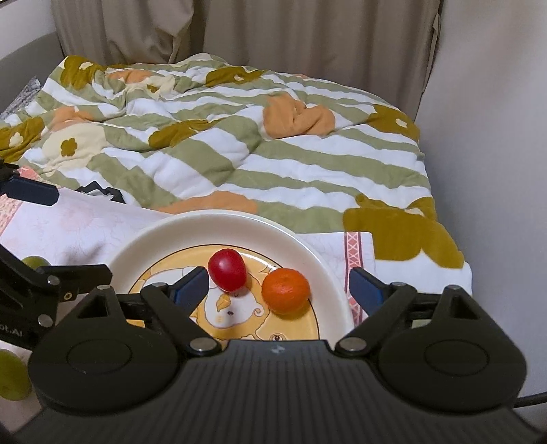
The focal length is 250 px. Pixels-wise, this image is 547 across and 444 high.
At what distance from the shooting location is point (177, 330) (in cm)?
6.3

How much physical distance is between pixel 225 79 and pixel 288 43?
1.278ft

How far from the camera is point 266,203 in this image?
47.1 cm

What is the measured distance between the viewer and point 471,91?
22.55 inches

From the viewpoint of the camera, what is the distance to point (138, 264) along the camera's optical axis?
19.5cm

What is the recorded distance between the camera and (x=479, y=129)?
553 millimetres

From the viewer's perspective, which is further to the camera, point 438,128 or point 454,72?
point 438,128

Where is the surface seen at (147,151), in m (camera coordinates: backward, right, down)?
(-0.623, -0.355, -0.160)

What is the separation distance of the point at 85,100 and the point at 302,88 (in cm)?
87.9

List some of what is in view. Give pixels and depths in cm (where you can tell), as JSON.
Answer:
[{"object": "orange mandarin", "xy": [285, 290], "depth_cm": 17.7}, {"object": "wall", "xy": [496, 137]}, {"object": "red fruit", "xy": [227, 270], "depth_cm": 19.1}, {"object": "white-and-pink cloth", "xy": [68, 225], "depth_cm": 22.9}, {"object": "cream plate", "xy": [312, 264], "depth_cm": 19.7}]

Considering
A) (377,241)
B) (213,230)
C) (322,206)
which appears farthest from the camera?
(322,206)

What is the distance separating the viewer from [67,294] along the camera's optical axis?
0.10 meters

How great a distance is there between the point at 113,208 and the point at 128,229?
0.200ft

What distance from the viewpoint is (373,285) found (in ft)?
0.35

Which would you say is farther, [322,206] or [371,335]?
[322,206]

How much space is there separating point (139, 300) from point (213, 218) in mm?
139

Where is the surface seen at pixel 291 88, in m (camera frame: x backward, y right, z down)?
(-0.892, 0.057, -0.462)

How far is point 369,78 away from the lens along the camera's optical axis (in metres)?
1.10
